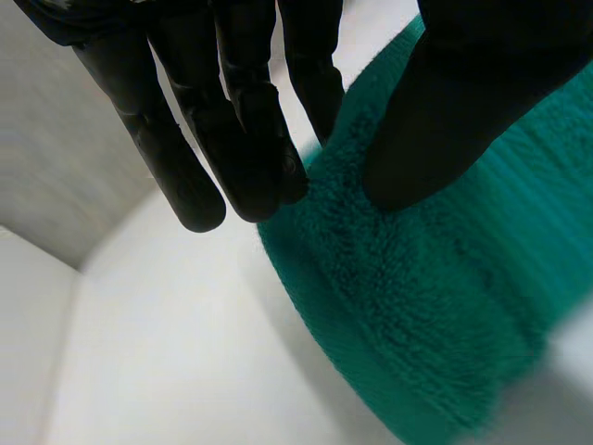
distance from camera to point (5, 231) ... 560 millimetres
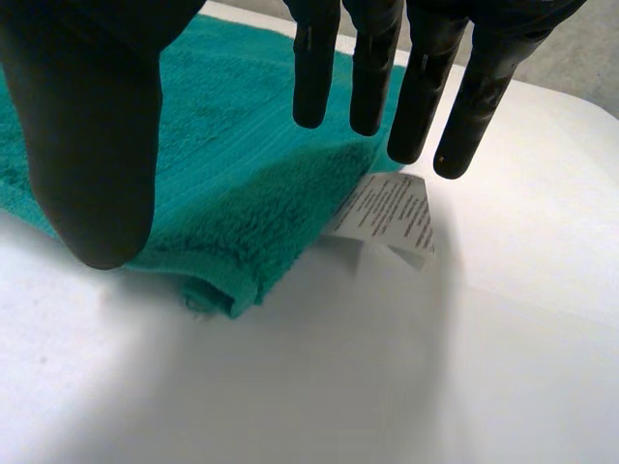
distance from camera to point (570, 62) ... 562 millimetres
